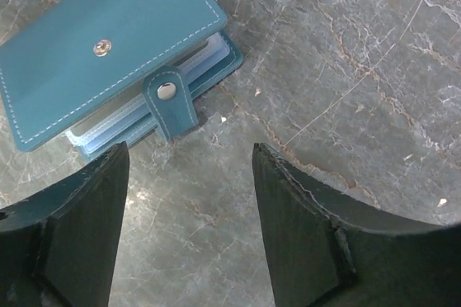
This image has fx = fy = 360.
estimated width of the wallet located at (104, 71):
105 mm.
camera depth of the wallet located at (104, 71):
154 mm.
